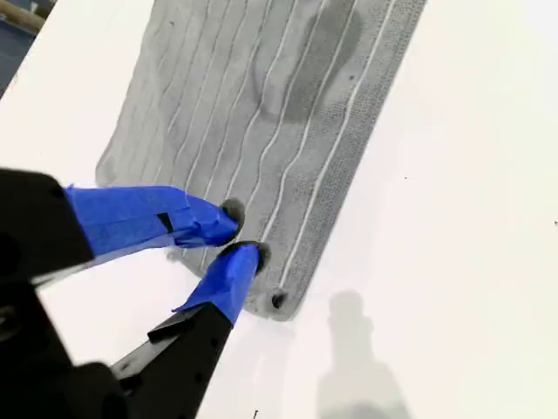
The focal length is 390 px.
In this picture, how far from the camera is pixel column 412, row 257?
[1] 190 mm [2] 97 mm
1

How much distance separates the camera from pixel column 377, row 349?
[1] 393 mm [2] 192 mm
2

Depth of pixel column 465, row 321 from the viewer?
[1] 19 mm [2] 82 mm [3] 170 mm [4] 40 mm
3

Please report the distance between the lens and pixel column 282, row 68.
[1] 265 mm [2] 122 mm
1

